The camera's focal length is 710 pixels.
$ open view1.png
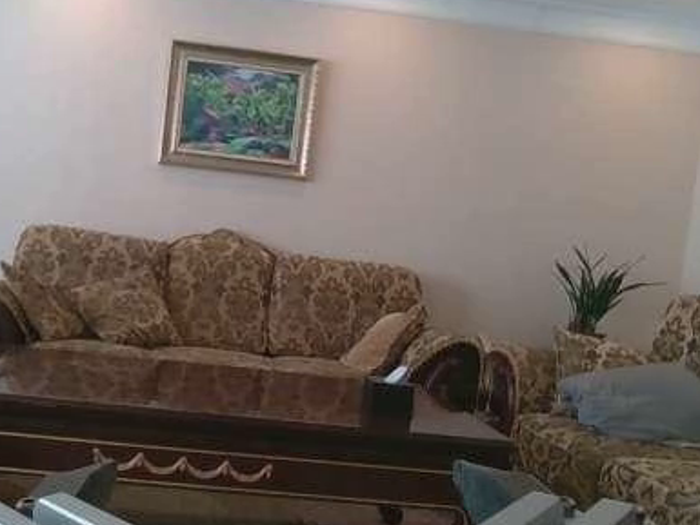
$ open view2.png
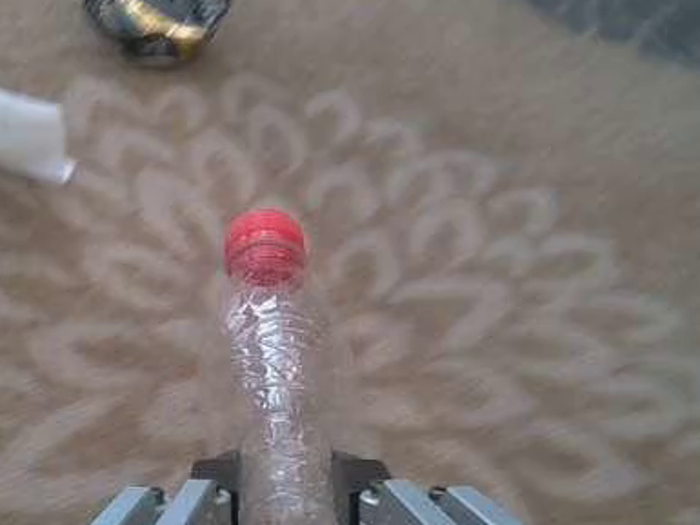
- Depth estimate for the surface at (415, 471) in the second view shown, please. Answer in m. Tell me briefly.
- Somewhere near 0.28 meters.
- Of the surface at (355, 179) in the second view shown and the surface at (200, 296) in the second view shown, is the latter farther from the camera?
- No.
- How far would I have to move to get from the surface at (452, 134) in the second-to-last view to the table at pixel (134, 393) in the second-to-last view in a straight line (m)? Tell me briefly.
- ~2.64 meters
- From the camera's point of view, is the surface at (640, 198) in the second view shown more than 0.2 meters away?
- Yes.
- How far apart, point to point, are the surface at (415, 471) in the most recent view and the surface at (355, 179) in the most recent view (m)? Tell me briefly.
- About 0.18 meters, straight-line.
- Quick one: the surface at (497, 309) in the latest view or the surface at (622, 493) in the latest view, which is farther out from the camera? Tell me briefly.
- That would be the surface at (497, 309) in the latest view.
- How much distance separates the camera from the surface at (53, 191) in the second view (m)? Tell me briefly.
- Maybe 0.34 meters.
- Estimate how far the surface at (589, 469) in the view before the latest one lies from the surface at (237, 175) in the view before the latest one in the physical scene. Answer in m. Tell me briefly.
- It comes to 2.33 meters.
